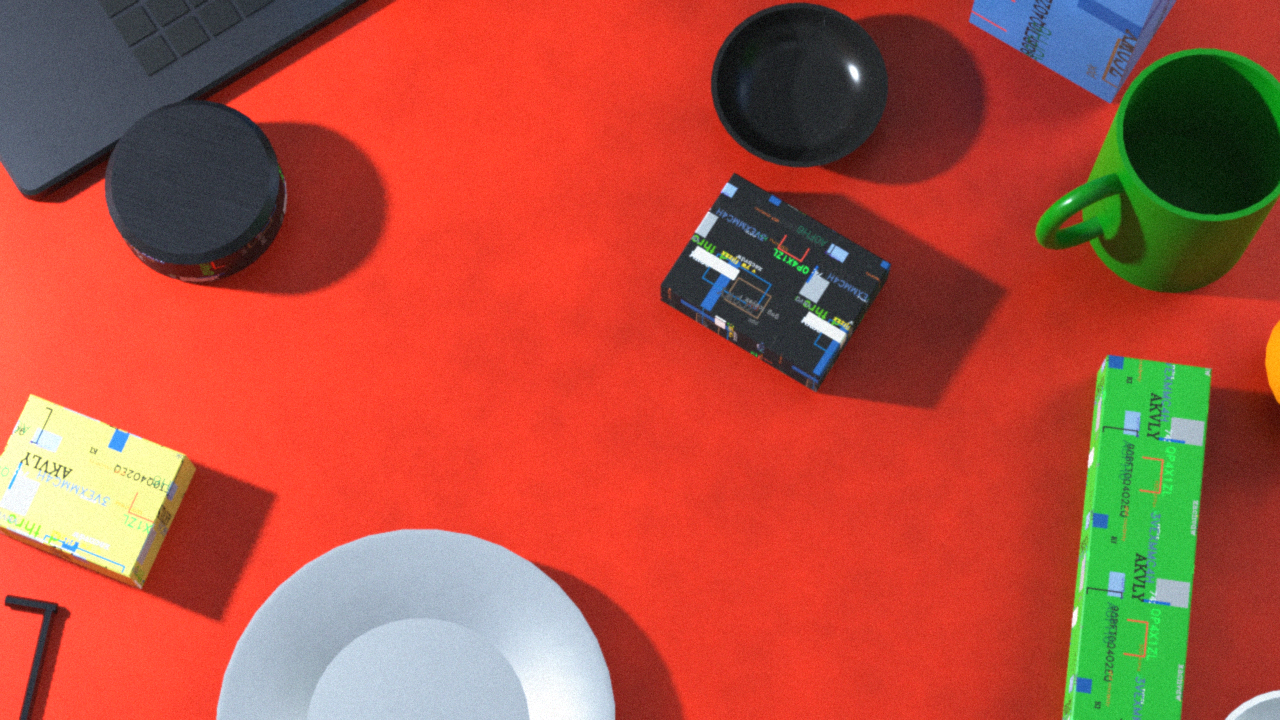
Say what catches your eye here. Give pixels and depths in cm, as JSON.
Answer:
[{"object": "bowl", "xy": [799, 85], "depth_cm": 134.2}, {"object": "mug", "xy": [1187, 160], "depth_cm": 132.9}]

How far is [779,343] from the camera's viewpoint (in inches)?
50.46

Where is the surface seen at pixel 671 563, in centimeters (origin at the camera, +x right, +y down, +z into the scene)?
(1.5, 9.7, 127.9)

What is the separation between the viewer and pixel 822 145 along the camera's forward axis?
1.33 metres

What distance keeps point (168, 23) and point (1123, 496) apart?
0.53 m

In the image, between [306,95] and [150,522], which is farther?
[306,95]

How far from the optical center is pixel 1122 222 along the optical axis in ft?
4.14

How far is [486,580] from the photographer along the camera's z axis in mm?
1265

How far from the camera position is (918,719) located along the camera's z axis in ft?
4.12

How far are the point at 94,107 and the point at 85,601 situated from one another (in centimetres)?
24.7

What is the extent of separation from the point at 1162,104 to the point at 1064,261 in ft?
0.30

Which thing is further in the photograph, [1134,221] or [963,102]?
[963,102]

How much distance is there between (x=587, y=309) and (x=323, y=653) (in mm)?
211

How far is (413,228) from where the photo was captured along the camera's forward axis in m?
1.33

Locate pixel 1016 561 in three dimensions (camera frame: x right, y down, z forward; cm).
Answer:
(17.9, 9.6, 127.7)

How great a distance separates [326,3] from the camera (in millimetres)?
1349

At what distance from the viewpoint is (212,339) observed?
4.309 feet
